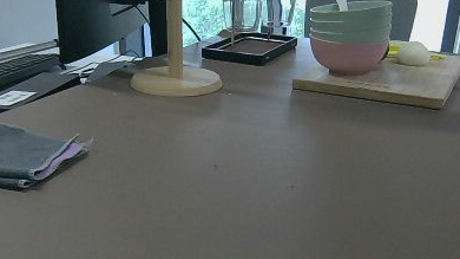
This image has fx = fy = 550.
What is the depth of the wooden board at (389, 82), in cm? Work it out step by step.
Real size ≈ 26.4 cm
Endpoints: (293, 82), (455, 82)
Apparent size = 455 - 293 = 162 px
Depth = focal length · real size / apparent size = 550 · 26.4 / 162 = 89.6 cm
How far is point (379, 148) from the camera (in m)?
0.667
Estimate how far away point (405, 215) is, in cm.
51.2
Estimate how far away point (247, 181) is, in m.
0.572
